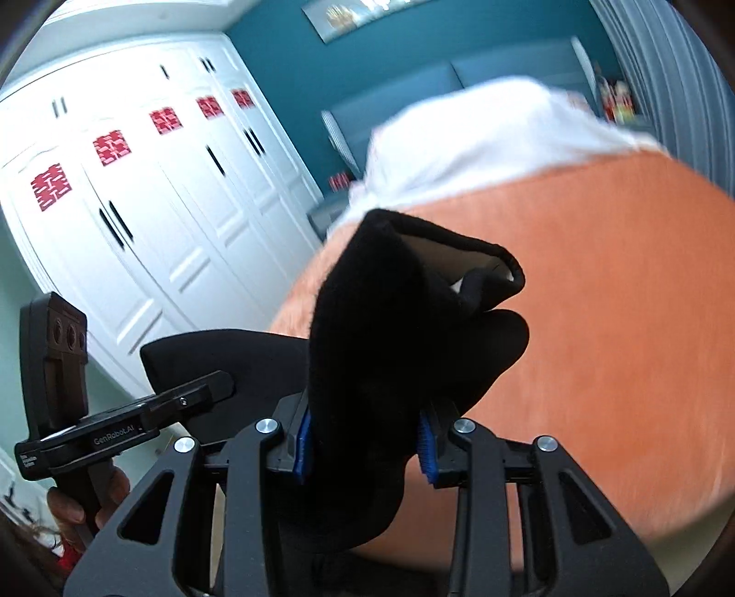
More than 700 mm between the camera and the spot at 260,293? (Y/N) Y.
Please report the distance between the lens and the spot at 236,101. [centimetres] 154.5 cm.
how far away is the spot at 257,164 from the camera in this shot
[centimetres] 171.1 cm.
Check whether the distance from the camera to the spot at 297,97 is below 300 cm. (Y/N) Y.
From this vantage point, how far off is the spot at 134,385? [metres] 0.834 m.
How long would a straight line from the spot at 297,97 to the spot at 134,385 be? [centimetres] 219.5 cm.
